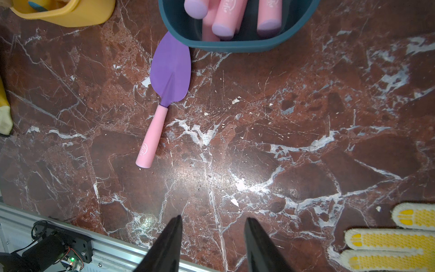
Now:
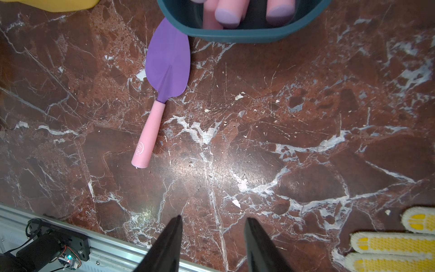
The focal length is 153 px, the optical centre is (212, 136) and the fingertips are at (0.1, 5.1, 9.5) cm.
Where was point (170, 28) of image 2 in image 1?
[173, 40]
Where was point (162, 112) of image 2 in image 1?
[165, 116]
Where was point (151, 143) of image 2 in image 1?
[154, 144]
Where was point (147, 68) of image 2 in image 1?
[151, 76]
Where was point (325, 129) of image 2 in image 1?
[315, 129]
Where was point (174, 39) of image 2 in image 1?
[176, 50]
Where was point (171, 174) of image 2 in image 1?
[172, 174]
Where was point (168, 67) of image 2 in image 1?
[171, 74]
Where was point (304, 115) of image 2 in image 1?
[296, 117]
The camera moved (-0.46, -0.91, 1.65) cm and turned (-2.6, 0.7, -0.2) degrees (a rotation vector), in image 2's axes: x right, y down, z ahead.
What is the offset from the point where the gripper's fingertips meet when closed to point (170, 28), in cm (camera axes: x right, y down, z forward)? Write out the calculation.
Match in image 1: (173, 40)
Lens distortion: small
Corrected for the turn = (173, 40) rotated by (2.6, -0.7, 0.2) degrees = (170, 30)
Parallax in y = 30 − 28 = 2 px, too small to triangulate
Depth by eye ≈ 20.2 cm
Right of the camera ≈ -5.5 cm
Down from the camera ≈ -13.4 cm
From the fingertips = (right, down, depth) − fingertips = (-5.5, -13.4, 20.2) − (0.1, 5.1, 9.5) = (-5.6, -18.5, 10.7) cm
Is that point where the fingertips would close? no
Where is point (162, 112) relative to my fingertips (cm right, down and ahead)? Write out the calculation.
Match in image 1: (165, 116)
Lens distortion: small
Corrected for the turn = (165, 116) rotated by (2.6, -0.7, 0.2) degrees = (163, 109)
Parallax in y = 109 − 112 = -3 px, too small to triangulate
Depth by eye ≈ 24.0 cm
Right of the camera ≈ -7.8 cm
Down from the camera ≈ -3.4 cm
From the fingertips = (right, down, depth) − fingertips = (-7.8, -3.4, 24.0) − (0.1, 5.1, 9.5) = (-7.9, -8.5, 14.5) cm
Is that point where the fingertips would close? no
